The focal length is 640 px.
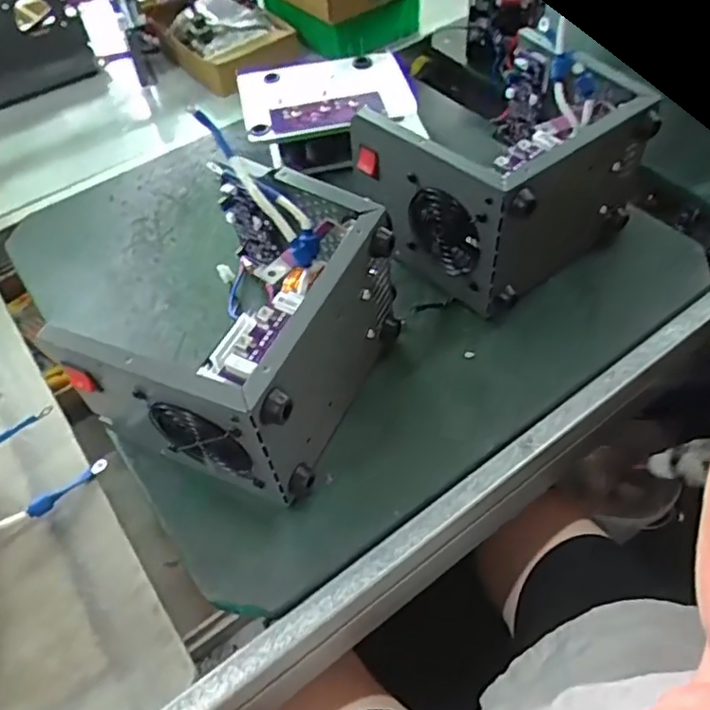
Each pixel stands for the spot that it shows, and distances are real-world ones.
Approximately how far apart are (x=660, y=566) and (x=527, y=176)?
913 millimetres

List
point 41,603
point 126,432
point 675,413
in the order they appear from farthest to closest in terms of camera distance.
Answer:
point 675,413
point 126,432
point 41,603

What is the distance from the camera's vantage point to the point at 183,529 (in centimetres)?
51.8

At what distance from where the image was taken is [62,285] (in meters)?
0.691

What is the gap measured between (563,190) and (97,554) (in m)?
0.505

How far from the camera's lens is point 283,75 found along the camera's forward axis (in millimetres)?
798

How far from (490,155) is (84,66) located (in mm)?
643

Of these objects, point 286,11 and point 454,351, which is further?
point 286,11

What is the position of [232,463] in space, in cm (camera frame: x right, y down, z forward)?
(-9.6, 8.5, 49.6)

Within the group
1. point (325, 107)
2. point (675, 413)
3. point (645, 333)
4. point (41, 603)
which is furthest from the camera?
point (675, 413)

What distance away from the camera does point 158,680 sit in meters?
0.457

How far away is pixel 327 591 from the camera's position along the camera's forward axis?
0.484 meters

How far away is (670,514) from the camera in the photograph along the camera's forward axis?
113.7 centimetres

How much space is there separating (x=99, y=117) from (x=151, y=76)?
11.4 cm

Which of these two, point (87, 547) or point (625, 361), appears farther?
point (625, 361)

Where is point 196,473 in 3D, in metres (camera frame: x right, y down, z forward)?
(-0.138, 0.102, 0.551)

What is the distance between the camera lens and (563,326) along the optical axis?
2.067ft

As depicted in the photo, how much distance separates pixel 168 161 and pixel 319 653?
1.998 feet

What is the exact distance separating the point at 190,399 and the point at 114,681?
0.725 feet

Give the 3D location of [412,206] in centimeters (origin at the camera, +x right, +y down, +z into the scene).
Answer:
(5.6, -14.4, 62.0)

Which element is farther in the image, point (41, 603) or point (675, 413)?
point (675, 413)

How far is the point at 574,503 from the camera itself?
1.114 m

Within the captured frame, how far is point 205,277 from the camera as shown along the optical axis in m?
0.680
